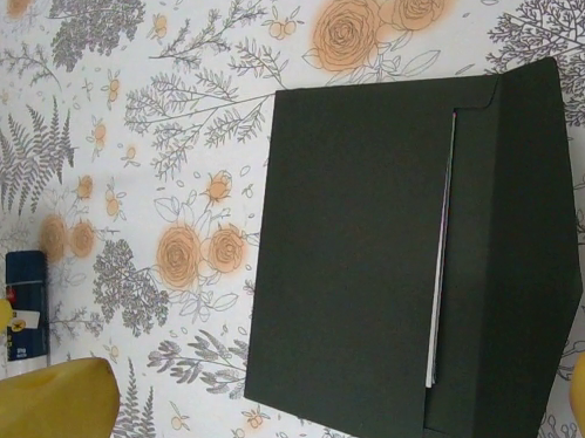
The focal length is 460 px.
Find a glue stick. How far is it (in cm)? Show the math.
Pixel: (26, 303)
Endpoints: (27, 251), (27, 358)
Span in pixels = 358 - 251 = 107 px
Actual span ≈ 8.2 cm
Depth = focal length × actual span / span in pixels = 460 × 8.2 / 107 = 35.3 cm
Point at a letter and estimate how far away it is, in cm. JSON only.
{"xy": [441, 264], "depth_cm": 20.7}
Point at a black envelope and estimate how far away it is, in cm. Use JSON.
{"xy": [353, 264], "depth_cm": 23.1}
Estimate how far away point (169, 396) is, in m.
0.290
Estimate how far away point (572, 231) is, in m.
0.158
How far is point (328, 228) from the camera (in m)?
0.239
